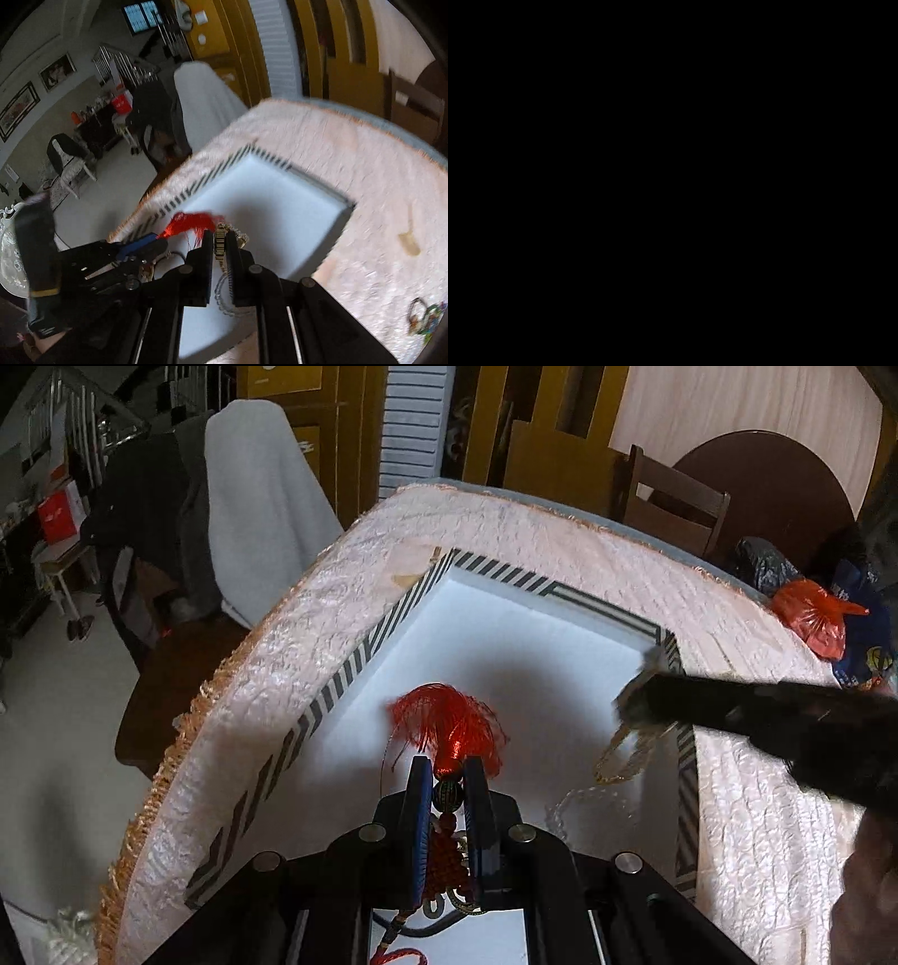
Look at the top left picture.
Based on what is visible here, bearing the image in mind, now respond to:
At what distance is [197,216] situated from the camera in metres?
0.22

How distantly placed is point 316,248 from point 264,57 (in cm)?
109.6

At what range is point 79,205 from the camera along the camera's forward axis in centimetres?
193.2

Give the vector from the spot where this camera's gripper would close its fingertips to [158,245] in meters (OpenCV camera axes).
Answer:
(-0.067, 0.025, 0.052)

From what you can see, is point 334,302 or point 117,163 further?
point 117,163

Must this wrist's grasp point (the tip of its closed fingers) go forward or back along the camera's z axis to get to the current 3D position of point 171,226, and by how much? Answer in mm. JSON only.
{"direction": "forward", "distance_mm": 78}

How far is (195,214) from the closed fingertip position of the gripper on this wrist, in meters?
0.10

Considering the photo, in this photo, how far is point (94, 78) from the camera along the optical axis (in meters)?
2.43

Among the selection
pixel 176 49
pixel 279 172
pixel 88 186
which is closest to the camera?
pixel 279 172

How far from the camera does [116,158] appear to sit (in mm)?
2413

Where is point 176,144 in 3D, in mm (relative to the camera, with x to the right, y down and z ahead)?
(-244, -287, 999)

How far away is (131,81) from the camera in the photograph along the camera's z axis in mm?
2040

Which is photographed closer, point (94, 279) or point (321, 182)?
point (94, 279)

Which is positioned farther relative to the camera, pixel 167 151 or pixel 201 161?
pixel 167 151

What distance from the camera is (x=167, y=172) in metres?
1.00

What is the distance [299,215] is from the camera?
237 millimetres

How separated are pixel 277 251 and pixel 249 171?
6.39 inches

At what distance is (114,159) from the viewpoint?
2416mm

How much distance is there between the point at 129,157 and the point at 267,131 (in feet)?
7.72

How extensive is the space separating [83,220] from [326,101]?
2.51 metres

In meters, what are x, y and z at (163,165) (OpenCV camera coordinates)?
(-0.360, -0.177, 1.120)

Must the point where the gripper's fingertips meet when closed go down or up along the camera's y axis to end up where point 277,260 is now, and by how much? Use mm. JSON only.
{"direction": "down", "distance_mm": 55}

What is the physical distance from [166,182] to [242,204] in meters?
0.19

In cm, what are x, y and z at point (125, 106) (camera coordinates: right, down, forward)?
(-141.4, -131.5, 214.9)

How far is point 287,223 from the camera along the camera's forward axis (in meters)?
0.23

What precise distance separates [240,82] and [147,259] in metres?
1.13

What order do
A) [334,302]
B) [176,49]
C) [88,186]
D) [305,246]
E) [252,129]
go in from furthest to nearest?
1. [176,49]
2. [88,186]
3. [252,129]
4. [305,246]
5. [334,302]
